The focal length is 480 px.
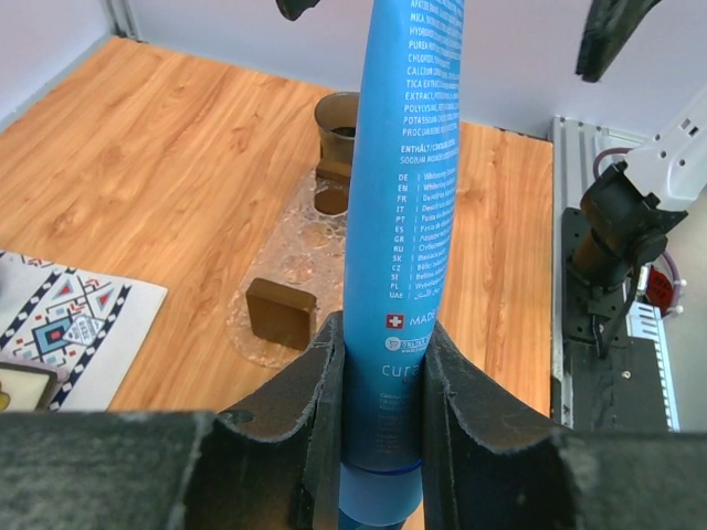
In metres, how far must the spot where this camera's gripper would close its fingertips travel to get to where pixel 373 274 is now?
0.052

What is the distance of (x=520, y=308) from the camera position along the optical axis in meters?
0.525

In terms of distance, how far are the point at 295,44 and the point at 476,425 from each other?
81.0 centimetres

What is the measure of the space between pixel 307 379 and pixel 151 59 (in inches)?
31.29

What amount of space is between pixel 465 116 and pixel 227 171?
412 mm

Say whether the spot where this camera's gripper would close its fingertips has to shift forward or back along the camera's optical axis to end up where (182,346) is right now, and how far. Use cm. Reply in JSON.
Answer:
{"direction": "forward", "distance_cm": 32.3}

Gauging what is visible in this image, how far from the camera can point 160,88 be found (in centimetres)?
70.8

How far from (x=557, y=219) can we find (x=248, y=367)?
0.427 m

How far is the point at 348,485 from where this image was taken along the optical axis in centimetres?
12.5

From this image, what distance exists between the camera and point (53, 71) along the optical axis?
0.724 m

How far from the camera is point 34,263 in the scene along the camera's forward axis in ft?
1.690

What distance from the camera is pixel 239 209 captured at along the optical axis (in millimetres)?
581

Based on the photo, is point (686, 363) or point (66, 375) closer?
point (66, 375)

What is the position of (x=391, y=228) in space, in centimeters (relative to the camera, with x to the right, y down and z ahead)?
(0.8, -0.7, 9.5)

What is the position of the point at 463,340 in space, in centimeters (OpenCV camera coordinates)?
(11.6, 8.0, 49.5)

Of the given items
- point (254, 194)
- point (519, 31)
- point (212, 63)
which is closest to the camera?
point (254, 194)

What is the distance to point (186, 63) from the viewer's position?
0.750 m

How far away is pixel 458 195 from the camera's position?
624 millimetres

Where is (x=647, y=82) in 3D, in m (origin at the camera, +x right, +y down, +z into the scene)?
(0.436, -0.271, 0.673)

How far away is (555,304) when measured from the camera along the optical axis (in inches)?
20.81

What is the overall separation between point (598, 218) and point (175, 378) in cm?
44.1

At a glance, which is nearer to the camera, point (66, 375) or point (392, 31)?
point (392, 31)

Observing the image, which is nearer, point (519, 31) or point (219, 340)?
point (219, 340)

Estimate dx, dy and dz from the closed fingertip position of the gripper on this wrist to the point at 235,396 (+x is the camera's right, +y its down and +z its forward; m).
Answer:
(-0.117, 0.102, 0.296)

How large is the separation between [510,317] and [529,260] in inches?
3.59

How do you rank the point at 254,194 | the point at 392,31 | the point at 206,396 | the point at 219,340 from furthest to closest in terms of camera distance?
the point at 254,194, the point at 219,340, the point at 206,396, the point at 392,31

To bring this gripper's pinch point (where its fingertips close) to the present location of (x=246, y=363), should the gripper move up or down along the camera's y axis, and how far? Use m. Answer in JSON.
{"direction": "down", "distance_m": 0.076}
